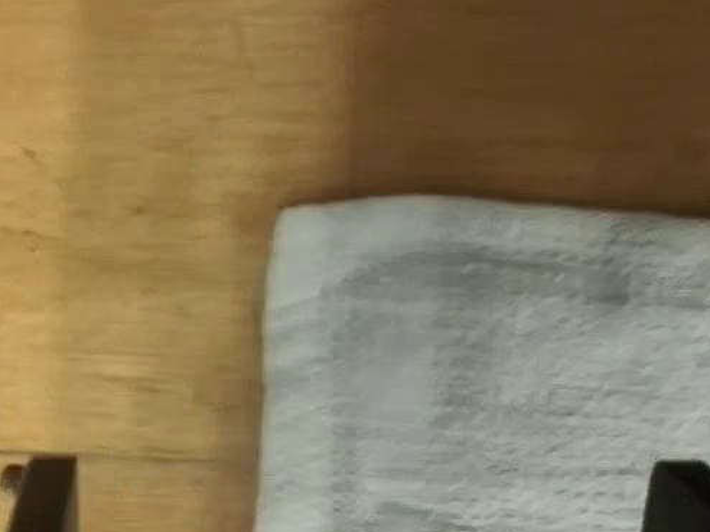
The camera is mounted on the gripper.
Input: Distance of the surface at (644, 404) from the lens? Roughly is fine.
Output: 24 centimetres.
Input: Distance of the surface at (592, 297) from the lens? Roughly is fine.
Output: 24 centimetres.
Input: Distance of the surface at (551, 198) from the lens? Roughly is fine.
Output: 24 centimetres.
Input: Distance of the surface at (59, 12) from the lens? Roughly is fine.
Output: 23 centimetres.
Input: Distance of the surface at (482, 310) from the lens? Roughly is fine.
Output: 24 centimetres.
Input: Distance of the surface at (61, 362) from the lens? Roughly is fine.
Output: 24 centimetres.
